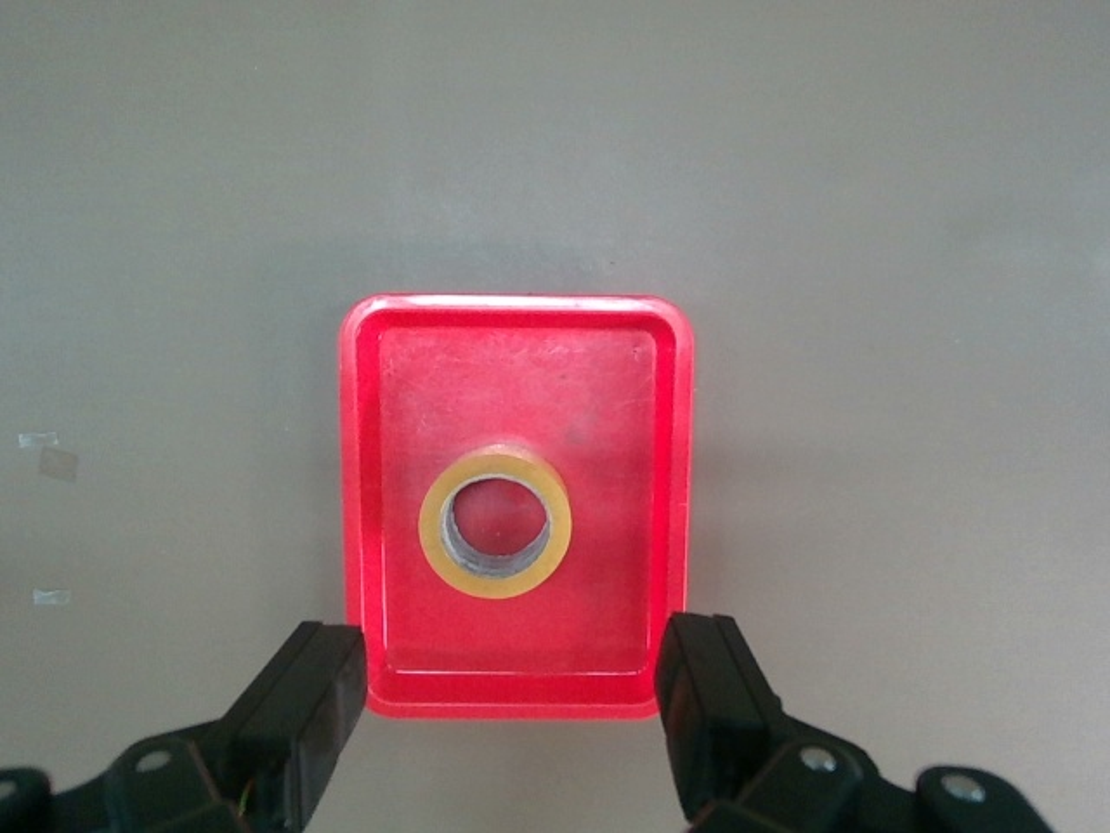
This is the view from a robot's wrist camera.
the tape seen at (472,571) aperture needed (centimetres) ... 11.5
